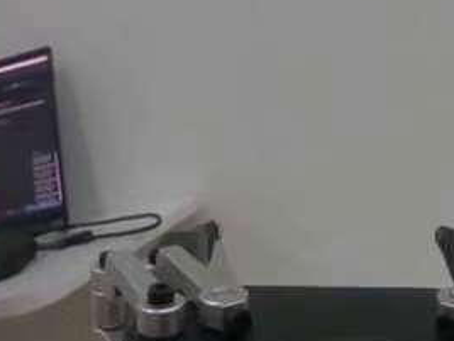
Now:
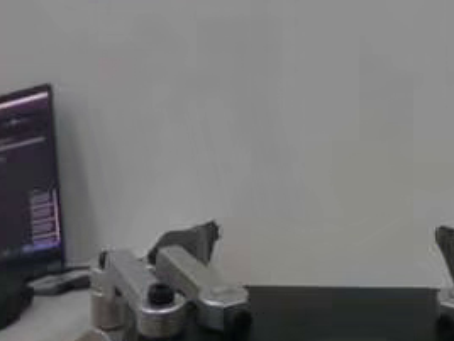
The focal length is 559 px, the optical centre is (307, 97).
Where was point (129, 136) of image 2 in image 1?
[128, 99]
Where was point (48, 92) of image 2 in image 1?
[47, 55]
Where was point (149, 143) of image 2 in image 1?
[148, 105]
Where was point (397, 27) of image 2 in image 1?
out of view
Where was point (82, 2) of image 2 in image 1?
out of view
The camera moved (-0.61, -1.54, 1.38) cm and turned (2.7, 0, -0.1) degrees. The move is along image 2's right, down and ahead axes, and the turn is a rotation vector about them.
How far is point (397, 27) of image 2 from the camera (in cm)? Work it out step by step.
Match in image 1: out of view, so can't triangulate
Estimated depth ≈ 71.1 cm
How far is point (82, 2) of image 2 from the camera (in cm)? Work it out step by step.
Match in image 1: out of view, so can't triangulate
Estimated depth ≈ 81.2 cm
